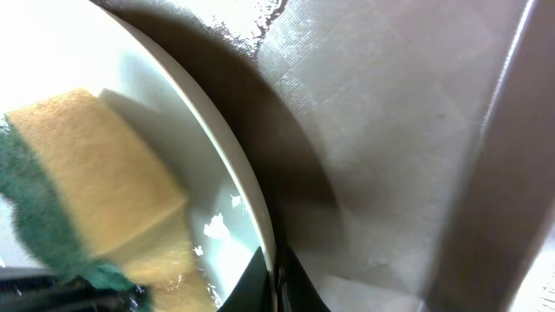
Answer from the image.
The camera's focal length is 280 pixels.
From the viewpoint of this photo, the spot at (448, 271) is 3.1 in away.
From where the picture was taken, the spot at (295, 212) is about 3.6 in away.
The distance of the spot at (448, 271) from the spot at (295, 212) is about 1.8 in.
